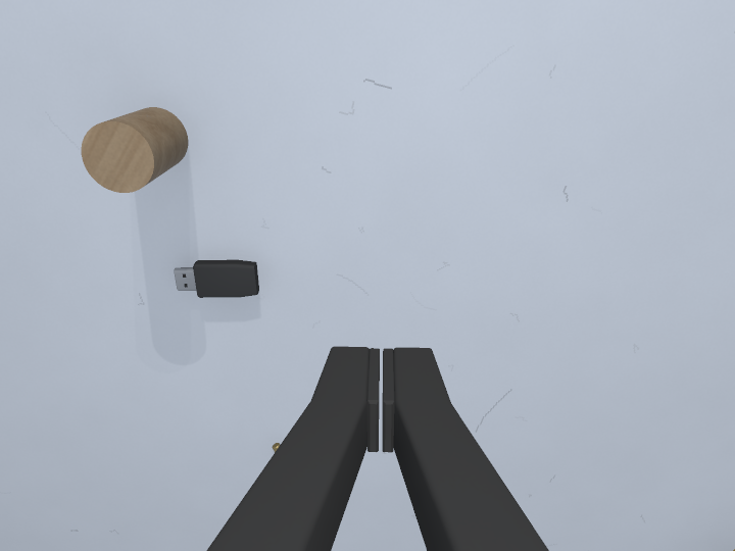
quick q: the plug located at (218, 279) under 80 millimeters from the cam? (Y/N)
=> N.
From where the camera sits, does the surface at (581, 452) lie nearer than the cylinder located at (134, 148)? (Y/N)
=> N.
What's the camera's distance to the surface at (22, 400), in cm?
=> ~20.4 centimeters.
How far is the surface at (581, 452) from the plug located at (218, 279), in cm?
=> ~15.6 centimeters.
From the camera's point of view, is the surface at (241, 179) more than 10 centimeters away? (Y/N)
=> Y.
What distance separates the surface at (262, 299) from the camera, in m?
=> ~0.187 meters.
